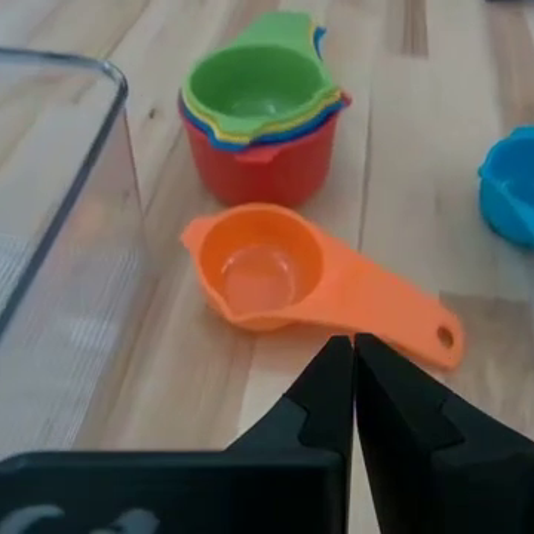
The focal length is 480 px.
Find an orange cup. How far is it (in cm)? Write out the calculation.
Location: (284, 276)
Opposite edges: (191, 254), (438, 301)
Apparent size = √((438 − 191)² + (301 − 254)²) = 251 px
True size ≈ 11.4 cm
Distance from the camera = focal length × true size / apparent size = 480 × 11.4 / 251 = 21.8 cm
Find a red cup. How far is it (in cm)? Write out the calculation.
Location: (275, 172)
Opposite edges: (193, 158), (330, 158)
Apparent size = 330 − 193 = 137 px
True size ≈ 7.1 cm
Distance from the camera = focal length × true size / apparent size = 480 × 7.1 / 137 = 24.9 cm
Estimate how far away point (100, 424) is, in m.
0.20
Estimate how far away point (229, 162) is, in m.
0.23
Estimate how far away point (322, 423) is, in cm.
6.5
